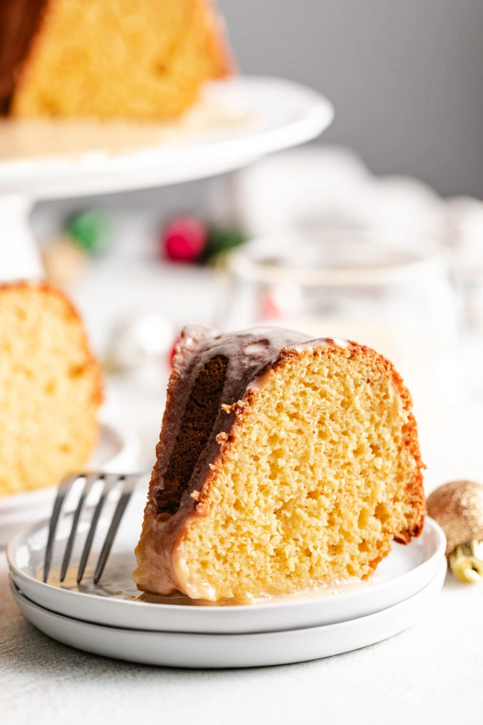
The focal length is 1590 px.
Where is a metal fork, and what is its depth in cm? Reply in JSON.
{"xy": [111, 532], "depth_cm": 62.3}
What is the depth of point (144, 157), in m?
0.71
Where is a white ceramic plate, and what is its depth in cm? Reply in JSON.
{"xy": [206, 619], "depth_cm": 54.3}
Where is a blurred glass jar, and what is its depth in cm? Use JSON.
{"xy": [357, 305], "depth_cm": 79.4}
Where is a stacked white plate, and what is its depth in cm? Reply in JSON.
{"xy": [217, 624], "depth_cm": 54.4}
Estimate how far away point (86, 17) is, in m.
0.84
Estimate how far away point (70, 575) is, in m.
0.61
